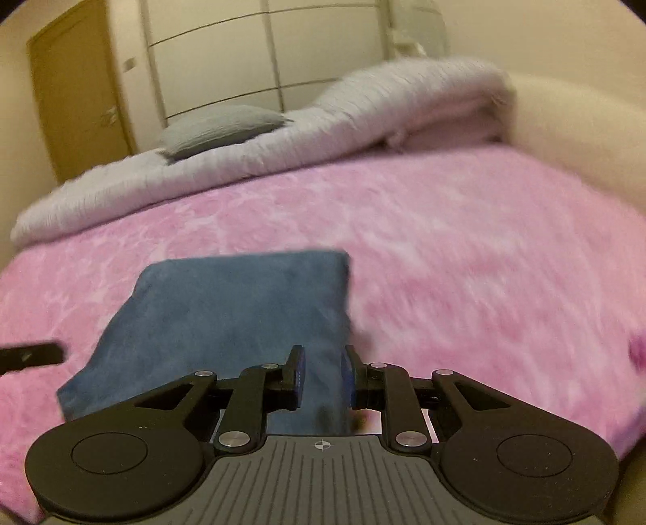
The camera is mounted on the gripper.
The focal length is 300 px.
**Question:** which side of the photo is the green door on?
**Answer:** The door is on the left, but it's brown rather than green.

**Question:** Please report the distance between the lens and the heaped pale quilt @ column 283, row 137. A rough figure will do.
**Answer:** About 0.71 m

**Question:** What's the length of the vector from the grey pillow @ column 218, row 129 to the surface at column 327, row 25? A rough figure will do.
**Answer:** About 1.53 m

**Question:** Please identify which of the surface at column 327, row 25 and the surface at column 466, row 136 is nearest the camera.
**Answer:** The surface at column 466, row 136

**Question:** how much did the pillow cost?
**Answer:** Can't tell from a photo.

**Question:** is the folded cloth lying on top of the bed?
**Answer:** Yes, it's lying on the bed cover.

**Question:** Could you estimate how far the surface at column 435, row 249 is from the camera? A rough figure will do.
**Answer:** About 0.39 m

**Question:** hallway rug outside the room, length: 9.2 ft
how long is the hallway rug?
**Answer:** The hallway rug is 9.2 ft long.

